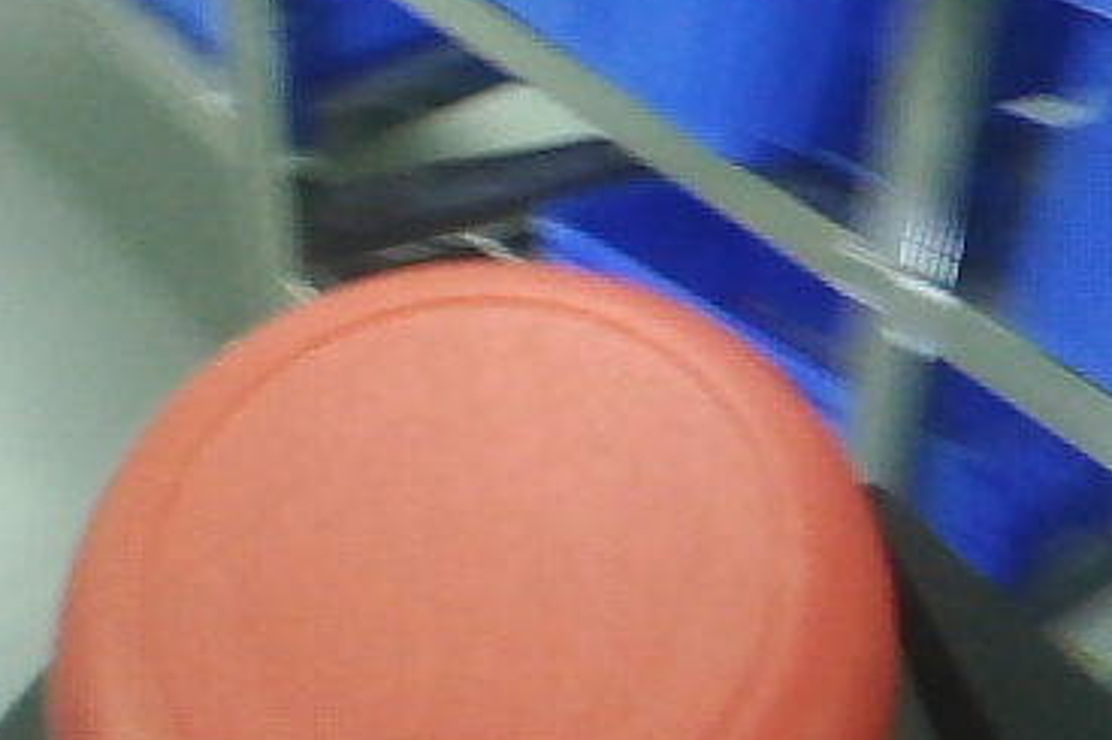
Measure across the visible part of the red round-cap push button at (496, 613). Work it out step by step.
True span ≈ 4.6 cm
Edge pixels: (61, 613), (895, 613)
Span in the image = 895 − 61 = 834 px
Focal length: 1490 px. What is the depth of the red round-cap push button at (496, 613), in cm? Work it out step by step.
Depth = focal length × true span ÷ span in the image = 1490 × 4.6 ÷ 834 = 8.2 cm
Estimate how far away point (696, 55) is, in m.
0.796
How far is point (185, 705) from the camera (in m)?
0.074
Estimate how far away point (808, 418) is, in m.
0.091
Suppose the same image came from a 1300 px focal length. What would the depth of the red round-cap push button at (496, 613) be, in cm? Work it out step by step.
Depth = focal length × true span ÷ span in the image = 1300 × 4.6 ÷ 834 = 7.2 cm
